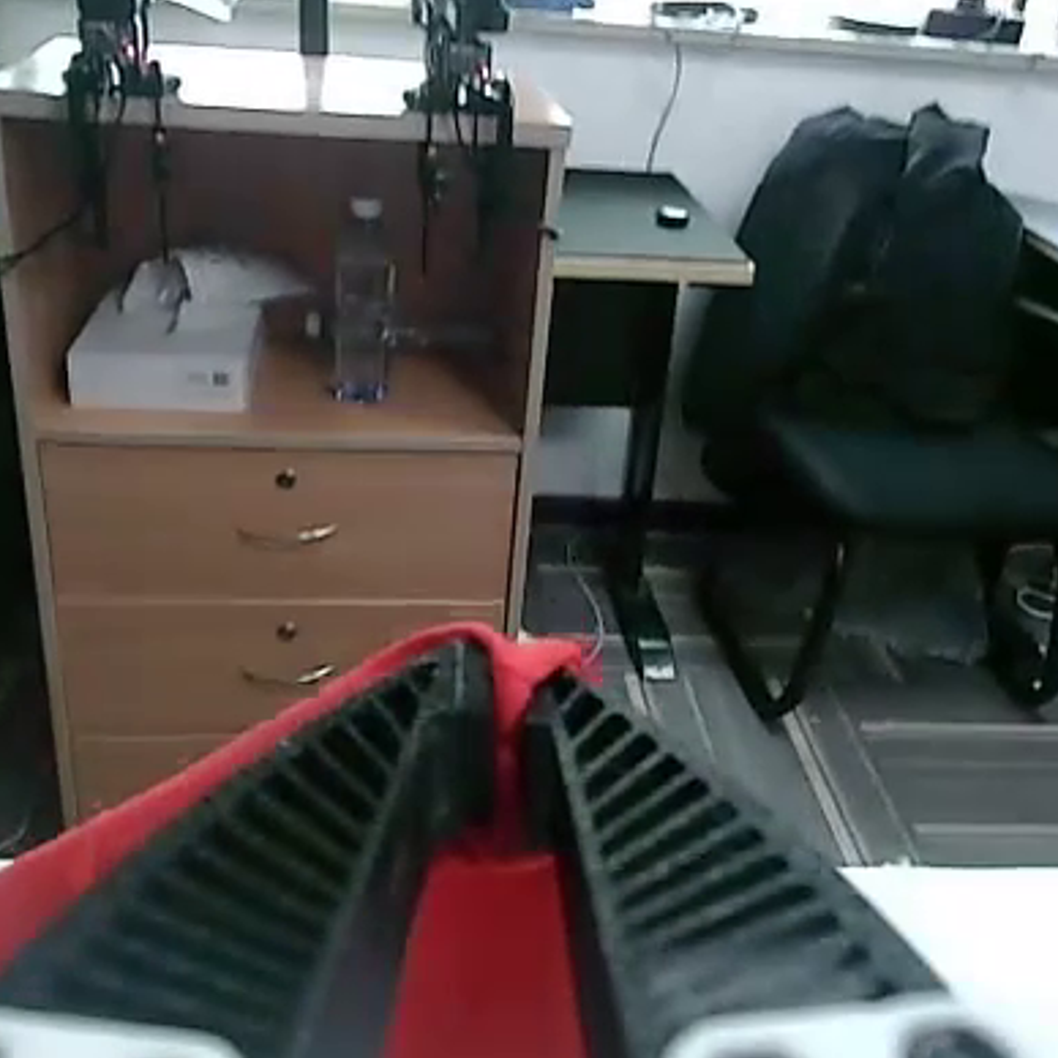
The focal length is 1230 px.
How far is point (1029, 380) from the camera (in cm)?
215.8
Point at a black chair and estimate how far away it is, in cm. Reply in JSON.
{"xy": [903, 443], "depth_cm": 202.8}
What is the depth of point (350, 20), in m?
2.04
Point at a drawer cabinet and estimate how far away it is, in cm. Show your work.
Location: (279, 571)
Endpoints: (48, 524), (509, 533)
Apparent size = √((509 - 48)² + (533 - 524)²) = 461 px
Actual size ≈ 53.3 cm
Distance from the camera = focal length · actual size / apparent size = 1230 · 53.3 / 461 = 142.2 cm
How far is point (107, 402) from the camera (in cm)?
143.4
